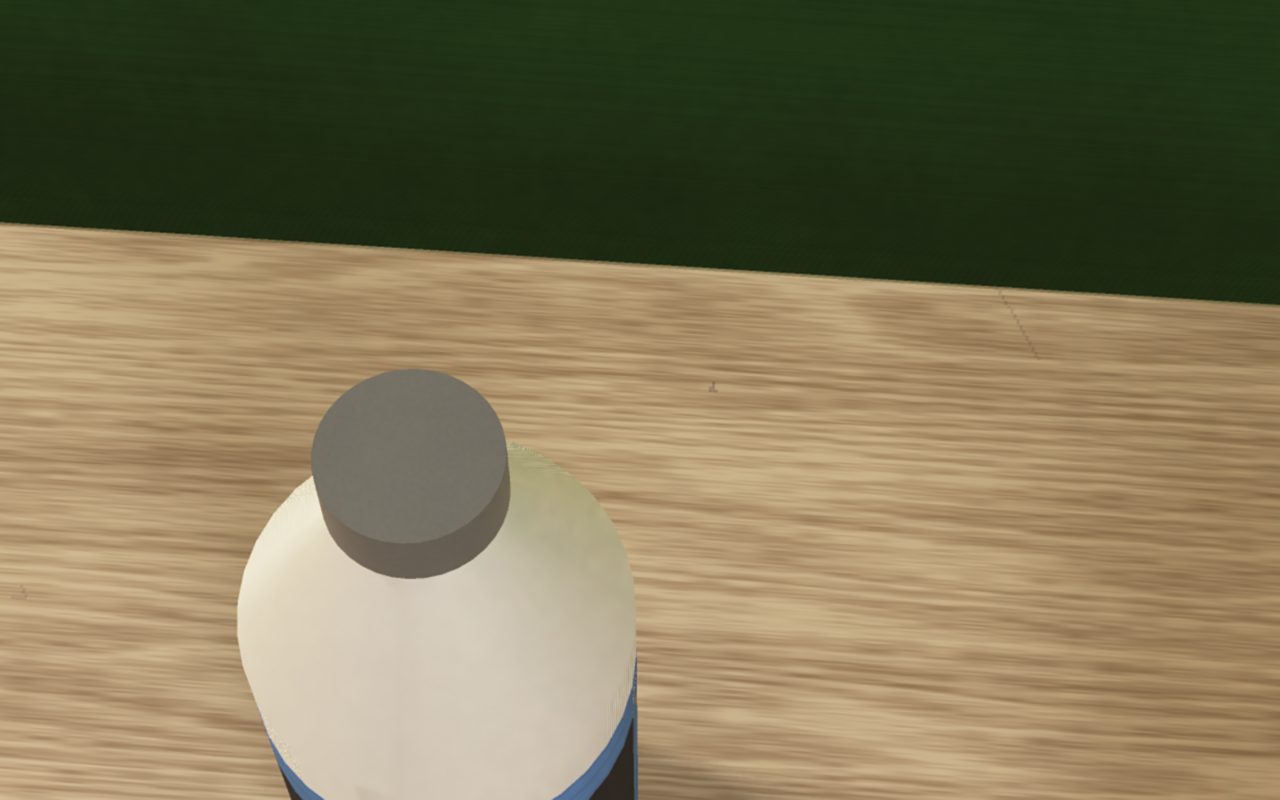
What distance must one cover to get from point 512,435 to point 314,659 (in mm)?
194

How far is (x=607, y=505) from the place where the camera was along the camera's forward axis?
0.600m

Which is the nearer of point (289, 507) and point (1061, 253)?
point (289, 507)

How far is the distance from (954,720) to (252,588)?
0.197 metres

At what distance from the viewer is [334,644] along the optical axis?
1.361ft

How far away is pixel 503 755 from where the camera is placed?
424 mm

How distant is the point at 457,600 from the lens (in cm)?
40.6

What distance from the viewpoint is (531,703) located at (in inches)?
16.62

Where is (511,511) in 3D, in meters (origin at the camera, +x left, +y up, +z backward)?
(0.021, -0.018, -0.412)

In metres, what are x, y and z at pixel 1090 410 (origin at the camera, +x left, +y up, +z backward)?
(-0.108, -0.003, -0.611)

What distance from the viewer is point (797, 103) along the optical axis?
0.879 meters

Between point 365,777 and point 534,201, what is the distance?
0.539 metres

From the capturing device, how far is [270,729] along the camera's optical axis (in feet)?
1.447

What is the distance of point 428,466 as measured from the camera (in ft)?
1.281

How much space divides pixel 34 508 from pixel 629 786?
0.182 meters

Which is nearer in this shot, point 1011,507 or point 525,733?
point 525,733

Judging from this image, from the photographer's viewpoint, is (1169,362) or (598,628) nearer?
(598,628)
